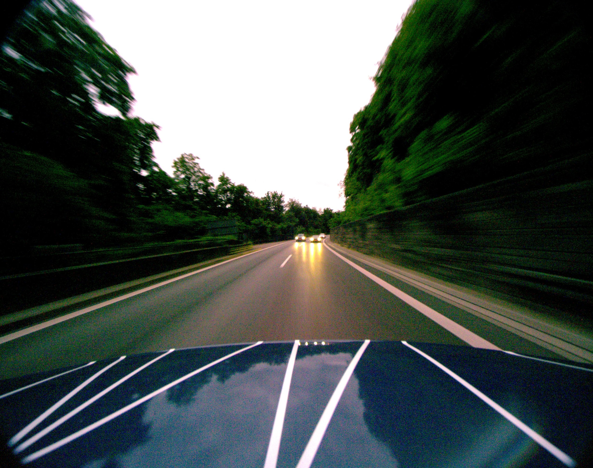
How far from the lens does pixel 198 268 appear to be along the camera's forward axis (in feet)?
33.3

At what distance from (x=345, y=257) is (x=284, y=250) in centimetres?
947

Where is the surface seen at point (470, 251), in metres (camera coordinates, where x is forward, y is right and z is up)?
(5.07, 4.22, -0.36)

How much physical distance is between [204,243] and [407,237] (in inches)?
509

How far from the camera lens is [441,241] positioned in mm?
6166

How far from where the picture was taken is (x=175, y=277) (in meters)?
8.14

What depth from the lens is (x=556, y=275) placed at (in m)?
3.32

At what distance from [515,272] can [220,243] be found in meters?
14.5

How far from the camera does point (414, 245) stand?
768 centimetres

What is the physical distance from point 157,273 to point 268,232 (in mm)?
48419

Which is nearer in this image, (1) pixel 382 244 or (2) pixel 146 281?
(2) pixel 146 281

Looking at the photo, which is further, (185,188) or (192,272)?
(185,188)

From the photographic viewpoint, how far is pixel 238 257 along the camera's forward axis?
1530 cm

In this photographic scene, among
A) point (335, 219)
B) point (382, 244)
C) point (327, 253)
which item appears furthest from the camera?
point (335, 219)

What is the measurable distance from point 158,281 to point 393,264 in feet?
31.4

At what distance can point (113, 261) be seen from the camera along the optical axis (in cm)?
989

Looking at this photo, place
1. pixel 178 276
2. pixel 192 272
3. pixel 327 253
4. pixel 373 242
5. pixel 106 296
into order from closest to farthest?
1. pixel 106 296
2. pixel 178 276
3. pixel 192 272
4. pixel 373 242
5. pixel 327 253

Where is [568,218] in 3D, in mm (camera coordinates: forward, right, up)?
(3207, 4169, 279)

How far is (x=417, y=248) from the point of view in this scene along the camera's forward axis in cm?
745

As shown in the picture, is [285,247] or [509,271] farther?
[285,247]

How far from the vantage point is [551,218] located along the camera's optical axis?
3.42 m

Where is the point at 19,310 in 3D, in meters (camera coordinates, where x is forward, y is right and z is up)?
(4.18, -5.59, -1.48)

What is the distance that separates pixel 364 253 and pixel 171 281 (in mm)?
11406
